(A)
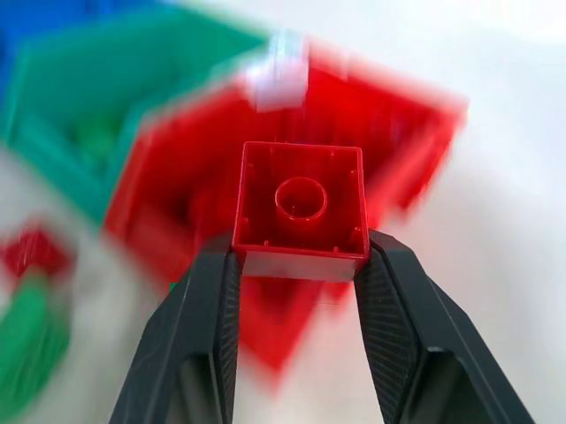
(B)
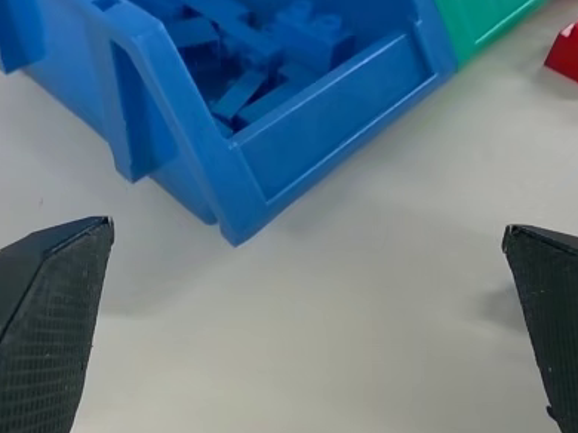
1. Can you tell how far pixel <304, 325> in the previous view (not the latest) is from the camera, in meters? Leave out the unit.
0.130
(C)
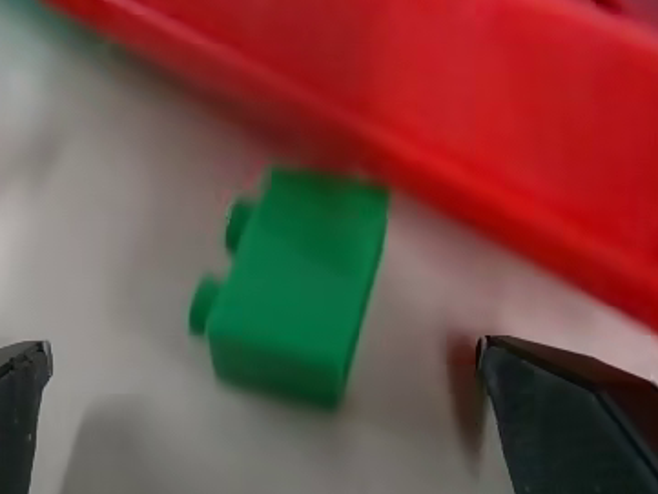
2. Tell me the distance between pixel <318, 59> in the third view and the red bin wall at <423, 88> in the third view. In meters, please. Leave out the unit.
0.013
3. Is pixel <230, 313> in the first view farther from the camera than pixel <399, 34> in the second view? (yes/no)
no
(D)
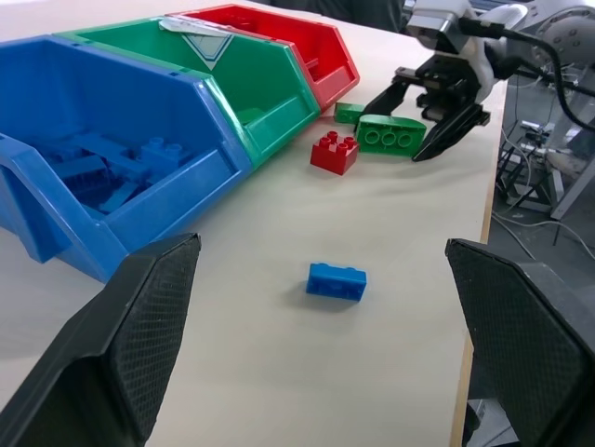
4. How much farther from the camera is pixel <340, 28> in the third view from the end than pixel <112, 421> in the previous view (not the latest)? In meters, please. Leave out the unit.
0.133
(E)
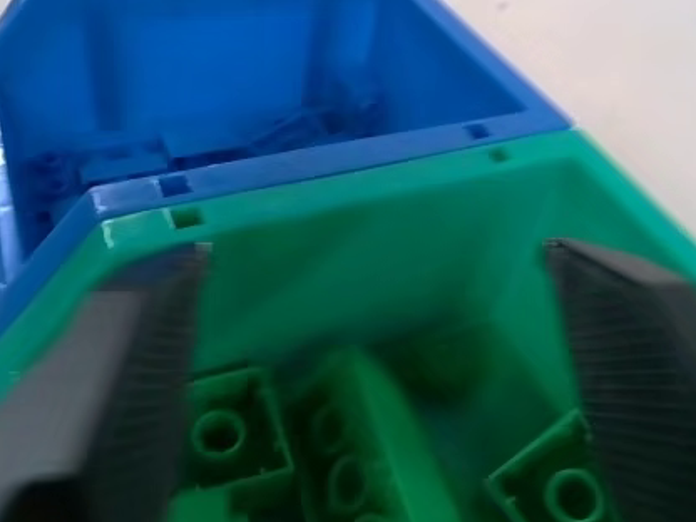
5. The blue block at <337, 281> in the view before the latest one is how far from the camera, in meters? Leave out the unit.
0.206
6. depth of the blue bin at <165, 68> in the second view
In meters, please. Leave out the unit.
0.162
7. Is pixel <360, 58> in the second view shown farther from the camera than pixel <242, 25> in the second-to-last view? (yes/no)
no
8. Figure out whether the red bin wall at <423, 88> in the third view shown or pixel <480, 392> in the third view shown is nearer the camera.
red bin wall at <423, 88> in the third view shown
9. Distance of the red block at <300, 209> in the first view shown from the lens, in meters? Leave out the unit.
0.099
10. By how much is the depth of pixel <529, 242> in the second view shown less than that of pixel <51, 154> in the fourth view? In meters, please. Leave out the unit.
0.163
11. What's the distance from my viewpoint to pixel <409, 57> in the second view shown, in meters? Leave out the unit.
0.215
